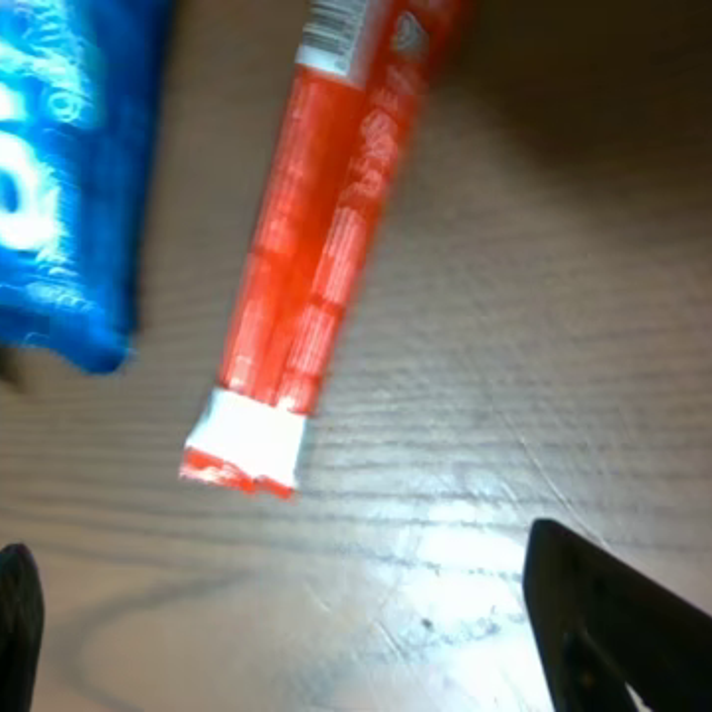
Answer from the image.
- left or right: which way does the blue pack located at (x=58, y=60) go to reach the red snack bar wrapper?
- right
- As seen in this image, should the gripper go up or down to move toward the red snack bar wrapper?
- up
